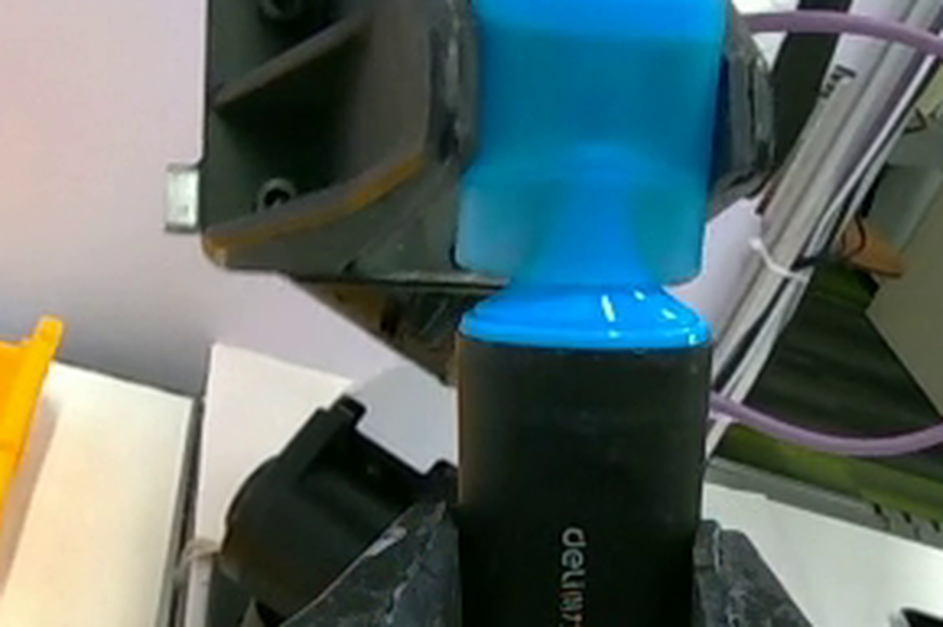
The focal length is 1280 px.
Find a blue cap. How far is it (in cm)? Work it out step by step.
Pixel: (603, 66)
Endpoints: (480, 124), (714, 139)
Apparent size = √((714 − 480)² + (139 − 124)²) = 234 px
Physical size ≈ 2.3 cm
Depth = focal length × physical size / apparent size = 1280 × 2.3 / 234 = 12.6 cm
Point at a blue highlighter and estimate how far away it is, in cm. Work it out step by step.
Pixel: (580, 375)
Endpoints: (460, 451), (703, 462)
Apparent size = √((703 − 460)² + (462 − 451)²) = 243 px
Physical size ≈ 2.6 cm
Depth = focal length × physical size / apparent size = 1280 × 2.6 / 243 = 13.7 cm
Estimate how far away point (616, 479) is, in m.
0.133
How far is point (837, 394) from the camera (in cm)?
333.9
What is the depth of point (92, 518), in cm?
60.6
